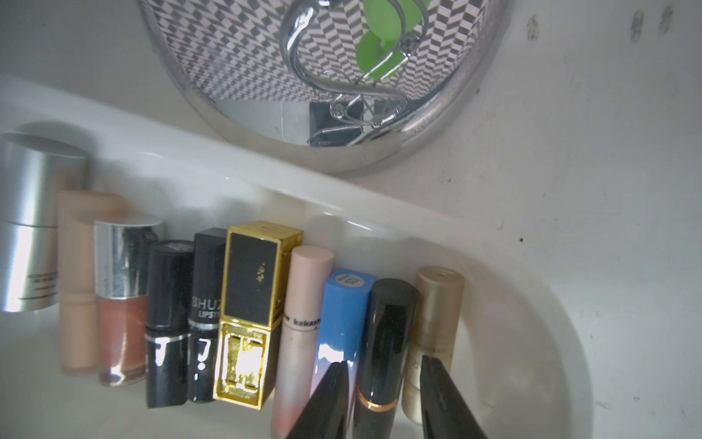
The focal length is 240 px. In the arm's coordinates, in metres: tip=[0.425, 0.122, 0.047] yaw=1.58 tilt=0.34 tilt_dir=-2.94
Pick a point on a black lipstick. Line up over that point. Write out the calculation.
Black lipstick: pixel (391, 323)
Where the gripper would land: (381, 356)
Gap right in the picture ~ 0.003 m
Gap up in the picture ~ 0.014 m
Picture right, in the arm's axes = (cos(yaw), sin(yaw)) = (cos(1.58), sin(1.58)) = (-0.009, 1.000)
Picture up, in the arm's axes = (-sin(yaw), cos(yaw)) = (-1.000, -0.009)
Move = gap right * picture right + gap up * picture up = 0.003 * (-0.009, 1.000) + 0.014 * (-1.000, -0.009) = (-0.014, 0.003) m
Goal = tip + move = (0.425, 0.122) + (-0.014, 0.003) = (0.411, 0.125) m
Distance to move = sqrt((-0.014)**2 + 0.003**2) = 0.014 m
Lined up before the move (within 0.02 m)? 0.014 < 0.02, so yes
